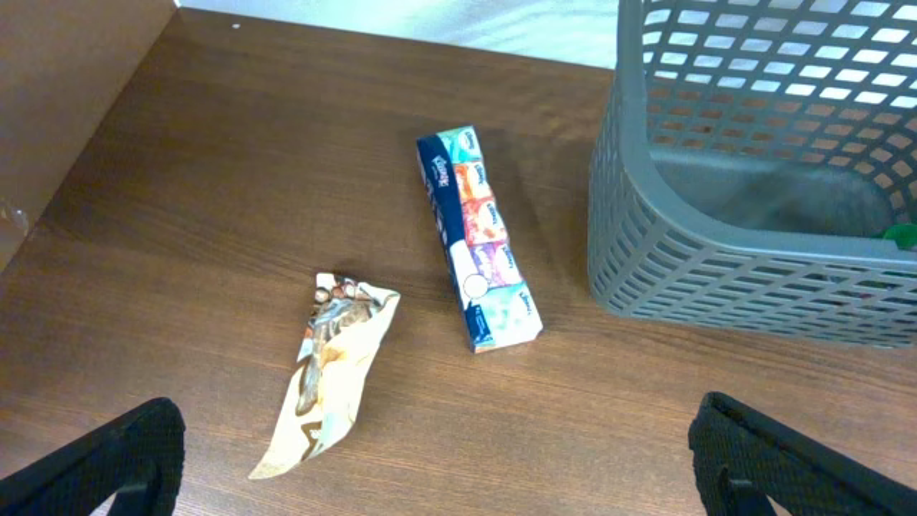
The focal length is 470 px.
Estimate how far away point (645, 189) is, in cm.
27.8
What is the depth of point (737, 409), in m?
0.086
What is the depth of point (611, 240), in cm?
40.6
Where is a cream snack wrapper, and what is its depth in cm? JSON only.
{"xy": [354, 306], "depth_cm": 47.9}
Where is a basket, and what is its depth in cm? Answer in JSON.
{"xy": [752, 179], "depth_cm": 58.5}
